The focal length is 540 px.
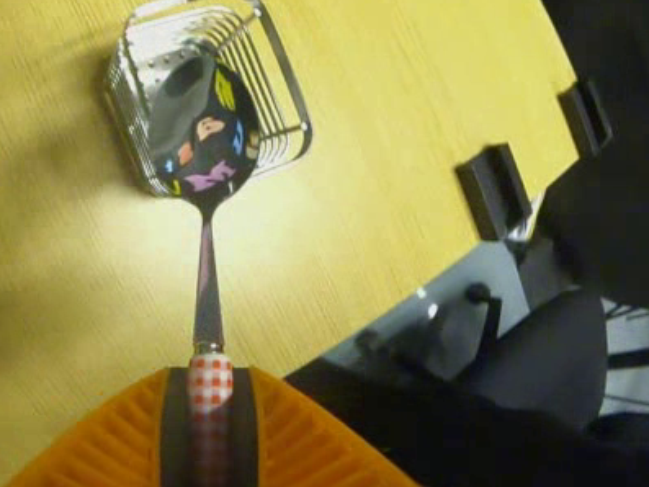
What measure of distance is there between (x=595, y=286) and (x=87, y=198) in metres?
1.553

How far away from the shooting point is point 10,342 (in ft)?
0.932

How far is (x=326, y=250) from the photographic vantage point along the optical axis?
377mm

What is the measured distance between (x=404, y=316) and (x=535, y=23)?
975 mm

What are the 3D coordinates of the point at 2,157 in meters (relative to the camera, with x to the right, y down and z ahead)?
(-0.190, -0.055, 0.273)

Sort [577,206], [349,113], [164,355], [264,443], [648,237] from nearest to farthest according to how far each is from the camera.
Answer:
1. [264,443]
2. [164,355]
3. [349,113]
4. [648,237]
5. [577,206]

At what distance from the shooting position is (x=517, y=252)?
1516mm

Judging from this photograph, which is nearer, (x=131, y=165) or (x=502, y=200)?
(x=131, y=165)

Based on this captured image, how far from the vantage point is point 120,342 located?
316 mm

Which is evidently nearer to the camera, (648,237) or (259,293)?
(259,293)

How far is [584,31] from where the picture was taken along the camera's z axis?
933 millimetres

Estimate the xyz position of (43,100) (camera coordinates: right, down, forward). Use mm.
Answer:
(-169, -97, 281)

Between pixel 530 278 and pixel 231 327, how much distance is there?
1382 mm

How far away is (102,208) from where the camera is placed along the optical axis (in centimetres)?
30.5

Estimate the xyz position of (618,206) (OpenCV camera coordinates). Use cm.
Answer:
(75.2, -7.4, 121.1)

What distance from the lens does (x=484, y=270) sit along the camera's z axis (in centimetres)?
145.7

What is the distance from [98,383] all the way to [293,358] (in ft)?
0.441

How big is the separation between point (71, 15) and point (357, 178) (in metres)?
0.237

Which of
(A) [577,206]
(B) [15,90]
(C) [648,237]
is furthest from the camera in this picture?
(A) [577,206]

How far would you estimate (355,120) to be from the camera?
15.02 inches

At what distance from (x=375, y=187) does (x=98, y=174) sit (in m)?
0.196

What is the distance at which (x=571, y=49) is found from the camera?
990 millimetres
